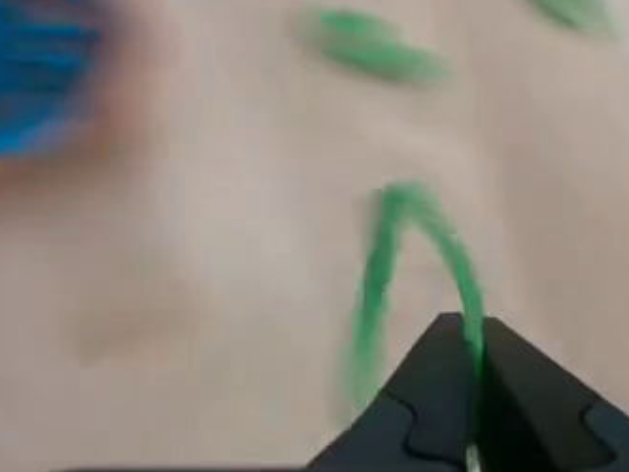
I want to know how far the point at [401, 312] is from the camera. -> 261 mm
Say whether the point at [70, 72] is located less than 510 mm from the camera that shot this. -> yes
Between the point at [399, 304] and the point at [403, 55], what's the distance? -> 112 mm
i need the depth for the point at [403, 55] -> 275 mm
